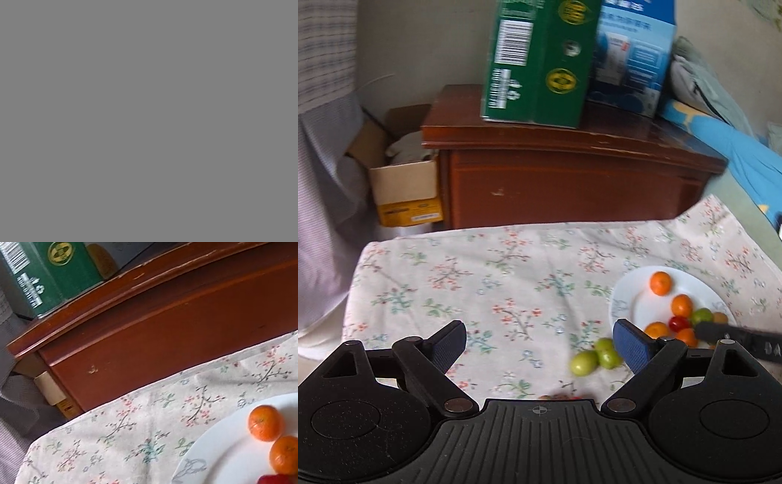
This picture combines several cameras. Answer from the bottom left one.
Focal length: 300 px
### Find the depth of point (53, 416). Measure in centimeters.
66.1 cm

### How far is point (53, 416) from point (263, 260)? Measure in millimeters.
535 mm

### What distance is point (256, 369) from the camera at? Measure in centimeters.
35.2 cm

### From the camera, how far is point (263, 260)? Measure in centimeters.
31.3 cm

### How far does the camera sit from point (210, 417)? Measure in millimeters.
327 mm

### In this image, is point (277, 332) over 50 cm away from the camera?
nope

